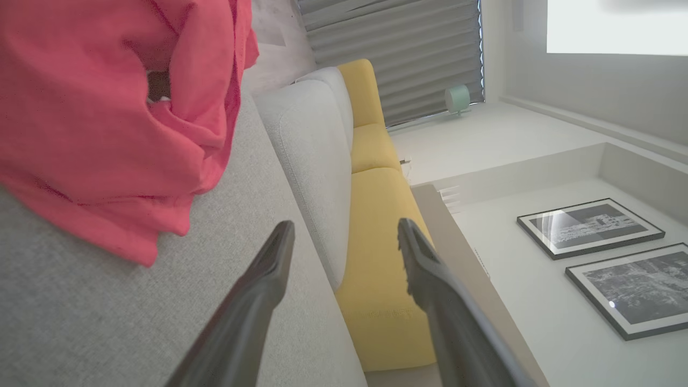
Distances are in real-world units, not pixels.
Operator: distance point column 360, row 41 and point column 249, row 350
No need to be exact. Write numbers in words.
Robot: three hundred eighty-four centimetres
Operator: Which is at a greater distance from the camera, point column 249, row 350 or point column 599, row 104?
Robot: point column 599, row 104
Operator: Is it point column 365, row 188 or point column 379, row 153 that's farther from the camera?
Robot: point column 379, row 153
Operator: How much distance lies between point column 365, row 188 and point column 379, row 153, point to point? No need to be exact. Write numbers in words.
Robot: forty-nine centimetres
